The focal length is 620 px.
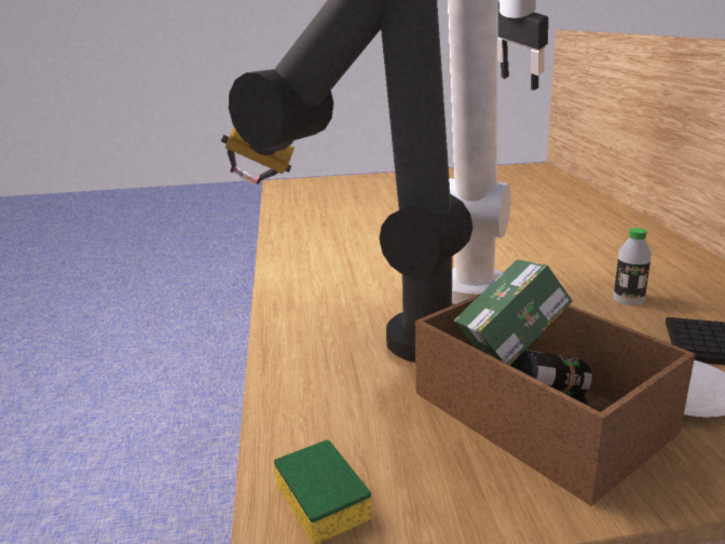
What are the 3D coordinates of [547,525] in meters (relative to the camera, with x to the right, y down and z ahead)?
(0.202, 0.276, 0.667)

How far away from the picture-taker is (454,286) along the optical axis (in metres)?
1.170

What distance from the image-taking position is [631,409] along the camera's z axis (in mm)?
679

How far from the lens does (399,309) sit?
117.1cm

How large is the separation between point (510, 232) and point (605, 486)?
91.6 cm

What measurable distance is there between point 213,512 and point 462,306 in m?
1.227

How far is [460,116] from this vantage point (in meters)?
1.032

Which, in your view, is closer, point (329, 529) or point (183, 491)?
point (329, 529)

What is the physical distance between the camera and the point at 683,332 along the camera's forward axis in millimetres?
1002

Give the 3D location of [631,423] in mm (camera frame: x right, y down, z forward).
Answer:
(307, 173, 690)

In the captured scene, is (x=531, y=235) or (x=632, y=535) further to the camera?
(x=531, y=235)

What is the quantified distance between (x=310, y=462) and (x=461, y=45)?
66.4cm

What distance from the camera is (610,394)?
86.2 cm

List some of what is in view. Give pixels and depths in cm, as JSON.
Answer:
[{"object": "box", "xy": [514, 310], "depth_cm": 77.6}, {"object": "bottle", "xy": [632, 269], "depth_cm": 111.2}, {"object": "sponge", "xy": [323, 491], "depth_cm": 68.3}, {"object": "can", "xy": [556, 371], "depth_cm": 79.4}]

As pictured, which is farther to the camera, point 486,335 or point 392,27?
point 392,27

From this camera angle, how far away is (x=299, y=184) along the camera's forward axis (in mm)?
2060

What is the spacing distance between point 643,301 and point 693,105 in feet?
1.800

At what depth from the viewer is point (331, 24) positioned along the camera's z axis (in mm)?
844
